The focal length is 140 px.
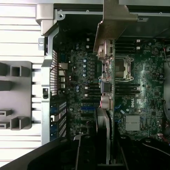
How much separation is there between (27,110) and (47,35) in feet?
0.835

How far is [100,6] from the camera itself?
0.848 feet

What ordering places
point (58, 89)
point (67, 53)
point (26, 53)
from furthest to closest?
point (26, 53) → point (67, 53) → point (58, 89)

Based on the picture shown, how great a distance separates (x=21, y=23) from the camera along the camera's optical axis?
0.440 m

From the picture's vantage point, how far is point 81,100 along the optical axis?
16.10 inches

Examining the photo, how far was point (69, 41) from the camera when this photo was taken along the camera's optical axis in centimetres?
41.1

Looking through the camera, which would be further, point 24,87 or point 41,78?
point 24,87

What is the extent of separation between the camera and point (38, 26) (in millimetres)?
436

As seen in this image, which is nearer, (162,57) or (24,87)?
(162,57)

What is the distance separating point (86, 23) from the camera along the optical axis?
1.040ft

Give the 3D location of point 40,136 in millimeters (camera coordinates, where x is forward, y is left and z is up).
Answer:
(435, 136, -158)

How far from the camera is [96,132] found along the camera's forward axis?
124 mm

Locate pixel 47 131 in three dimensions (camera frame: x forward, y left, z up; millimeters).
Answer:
(263, 70, -87)

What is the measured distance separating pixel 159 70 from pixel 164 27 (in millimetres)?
129

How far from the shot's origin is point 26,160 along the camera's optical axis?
3.06 inches

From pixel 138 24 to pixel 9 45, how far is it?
1.237 feet

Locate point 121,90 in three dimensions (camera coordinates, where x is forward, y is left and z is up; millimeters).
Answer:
(400, -108, -16)

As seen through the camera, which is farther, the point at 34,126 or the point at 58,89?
the point at 34,126

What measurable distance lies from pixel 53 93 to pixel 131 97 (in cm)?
21.8

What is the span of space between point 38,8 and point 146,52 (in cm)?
30.1

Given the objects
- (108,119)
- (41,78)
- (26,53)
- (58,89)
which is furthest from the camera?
(26,53)

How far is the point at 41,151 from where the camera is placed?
88 millimetres

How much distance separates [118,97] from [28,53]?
0.304 meters
